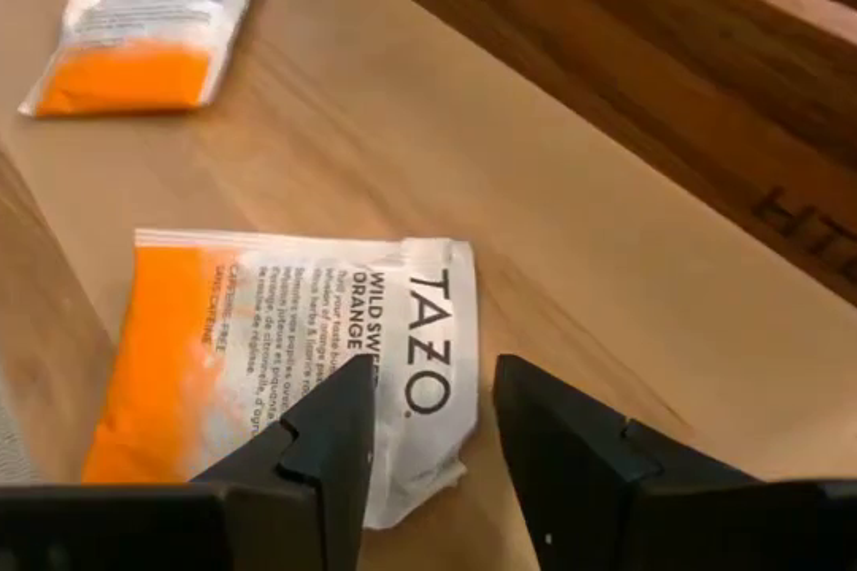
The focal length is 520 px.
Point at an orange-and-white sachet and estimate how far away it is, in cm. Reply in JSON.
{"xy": [281, 365], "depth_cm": 11.3}
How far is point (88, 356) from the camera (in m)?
0.117
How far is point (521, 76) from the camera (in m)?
0.150
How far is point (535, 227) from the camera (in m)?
0.126
